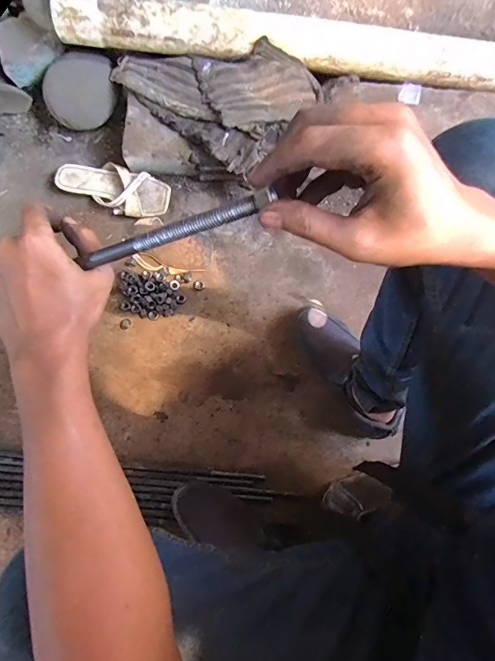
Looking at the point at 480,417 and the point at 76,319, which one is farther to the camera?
the point at 480,417

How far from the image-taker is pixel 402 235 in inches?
8.65

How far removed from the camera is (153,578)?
0.258m

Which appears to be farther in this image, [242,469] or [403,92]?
[403,92]

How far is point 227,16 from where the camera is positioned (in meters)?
0.746

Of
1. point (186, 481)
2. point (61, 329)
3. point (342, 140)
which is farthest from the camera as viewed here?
point (186, 481)

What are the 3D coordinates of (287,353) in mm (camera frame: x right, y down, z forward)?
(77, 45, 766)

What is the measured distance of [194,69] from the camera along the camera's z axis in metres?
0.798

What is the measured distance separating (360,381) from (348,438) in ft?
0.523

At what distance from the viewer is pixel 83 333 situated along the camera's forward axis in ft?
1.002

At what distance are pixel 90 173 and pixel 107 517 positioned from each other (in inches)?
30.19

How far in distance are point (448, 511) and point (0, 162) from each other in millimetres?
1017

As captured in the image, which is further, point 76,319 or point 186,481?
point 186,481

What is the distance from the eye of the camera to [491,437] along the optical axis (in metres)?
0.391

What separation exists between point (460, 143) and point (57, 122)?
858mm

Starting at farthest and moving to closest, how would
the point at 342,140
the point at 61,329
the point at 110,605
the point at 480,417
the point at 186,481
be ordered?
the point at 186,481 → the point at 480,417 → the point at 61,329 → the point at 110,605 → the point at 342,140

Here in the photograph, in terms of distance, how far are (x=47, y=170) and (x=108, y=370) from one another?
466 millimetres

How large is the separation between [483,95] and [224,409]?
81.1 cm

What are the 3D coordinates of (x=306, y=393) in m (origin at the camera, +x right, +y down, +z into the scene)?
(0.111, 0.118, 0.749)

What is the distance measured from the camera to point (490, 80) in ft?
2.615

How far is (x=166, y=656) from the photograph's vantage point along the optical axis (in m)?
0.232

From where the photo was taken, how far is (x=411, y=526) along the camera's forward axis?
41.0 cm

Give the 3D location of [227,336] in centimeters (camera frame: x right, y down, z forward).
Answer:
(-3.9, 1.2, 77.3)
